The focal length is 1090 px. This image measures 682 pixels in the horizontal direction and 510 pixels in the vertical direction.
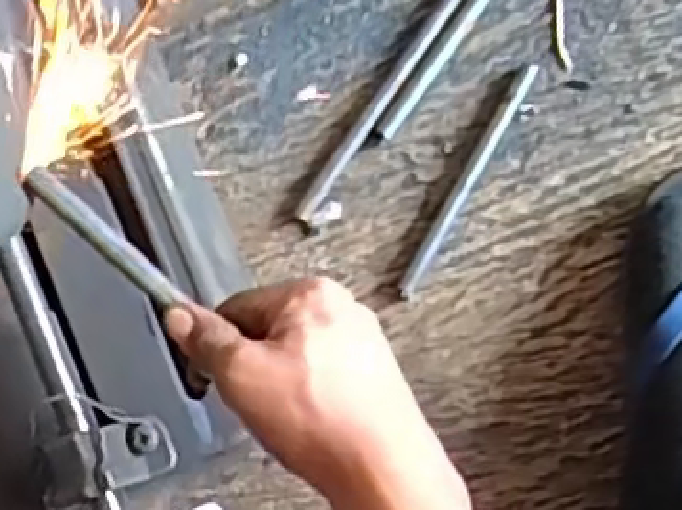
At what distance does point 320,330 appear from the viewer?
421 mm

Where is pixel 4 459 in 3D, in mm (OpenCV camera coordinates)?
(-191, 116, 611)

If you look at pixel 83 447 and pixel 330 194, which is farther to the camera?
pixel 330 194

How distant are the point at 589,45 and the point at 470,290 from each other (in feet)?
0.522

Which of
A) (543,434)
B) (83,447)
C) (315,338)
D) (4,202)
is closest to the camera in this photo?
(315,338)

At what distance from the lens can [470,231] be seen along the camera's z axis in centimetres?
65.9

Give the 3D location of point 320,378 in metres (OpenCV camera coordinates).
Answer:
(-0.007, 0.046, 0.402)

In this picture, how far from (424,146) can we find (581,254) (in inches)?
4.46

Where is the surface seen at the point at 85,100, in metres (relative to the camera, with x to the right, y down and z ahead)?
(-0.138, -0.083, 0.602)

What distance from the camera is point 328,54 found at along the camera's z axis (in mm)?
680

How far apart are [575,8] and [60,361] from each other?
0.360 metres

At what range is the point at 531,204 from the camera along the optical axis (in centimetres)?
65.7

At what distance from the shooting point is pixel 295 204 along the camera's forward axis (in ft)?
2.198

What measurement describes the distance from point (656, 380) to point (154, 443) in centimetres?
27.1

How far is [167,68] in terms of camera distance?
2.243 feet

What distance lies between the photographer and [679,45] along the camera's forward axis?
65.6 centimetres

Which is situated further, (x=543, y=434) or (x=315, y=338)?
(x=543, y=434)

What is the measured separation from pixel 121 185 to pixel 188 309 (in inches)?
7.06

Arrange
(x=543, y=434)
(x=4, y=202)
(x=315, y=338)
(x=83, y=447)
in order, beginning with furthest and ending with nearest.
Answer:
(x=543, y=434), (x=83, y=447), (x=4, y=202), (x=315, y=338)

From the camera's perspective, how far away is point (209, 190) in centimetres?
65.8

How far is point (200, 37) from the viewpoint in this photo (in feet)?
2.254

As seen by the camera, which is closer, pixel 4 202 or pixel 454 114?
pixel 4 202

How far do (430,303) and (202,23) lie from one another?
8.72 inches
